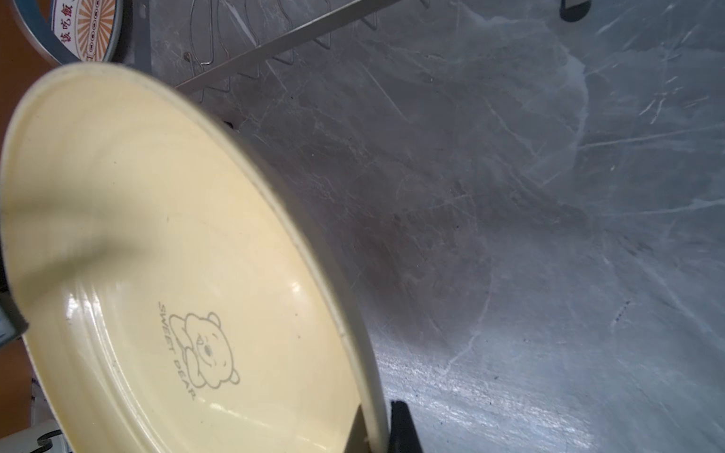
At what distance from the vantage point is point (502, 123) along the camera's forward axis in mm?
205

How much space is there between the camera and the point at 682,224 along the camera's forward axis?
0.16 meters

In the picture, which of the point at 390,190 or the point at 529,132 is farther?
the point at 390,190

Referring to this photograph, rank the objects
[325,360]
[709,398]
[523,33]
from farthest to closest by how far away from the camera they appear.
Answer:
[523,33] → [709,398] → [325,360]

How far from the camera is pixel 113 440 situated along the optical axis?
16.8 cm

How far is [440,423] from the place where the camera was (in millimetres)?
221

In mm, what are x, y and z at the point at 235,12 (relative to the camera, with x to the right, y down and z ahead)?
(-128, -204, 340)

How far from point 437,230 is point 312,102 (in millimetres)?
155

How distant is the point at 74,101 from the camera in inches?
4.32

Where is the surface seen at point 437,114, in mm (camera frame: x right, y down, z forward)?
(54, -75, 228)

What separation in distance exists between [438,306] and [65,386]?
21.3cm

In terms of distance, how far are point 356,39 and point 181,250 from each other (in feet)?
0.70

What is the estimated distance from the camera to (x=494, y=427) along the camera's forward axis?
0.20 m

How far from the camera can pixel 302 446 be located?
0.402 ft

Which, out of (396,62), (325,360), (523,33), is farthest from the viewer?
(396,62)

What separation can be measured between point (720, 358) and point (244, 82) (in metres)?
0.40

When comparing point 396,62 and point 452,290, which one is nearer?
point 452,290

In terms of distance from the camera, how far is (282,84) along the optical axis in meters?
0.30

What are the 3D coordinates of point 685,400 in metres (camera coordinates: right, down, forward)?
(0.171, 0.086, 0.154)

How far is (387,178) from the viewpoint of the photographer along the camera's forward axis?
247mm

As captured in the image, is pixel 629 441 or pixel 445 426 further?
pixel 445 426

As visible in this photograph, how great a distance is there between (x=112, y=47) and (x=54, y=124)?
0.42 meters

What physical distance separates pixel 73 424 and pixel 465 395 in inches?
8.77
